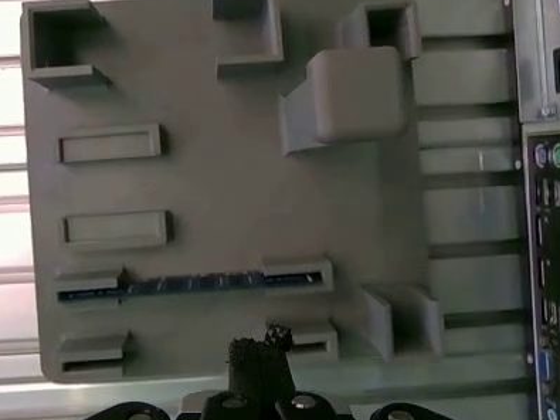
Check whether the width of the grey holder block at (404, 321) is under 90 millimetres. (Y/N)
Y

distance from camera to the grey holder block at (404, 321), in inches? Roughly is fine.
Approximately 12 inches.

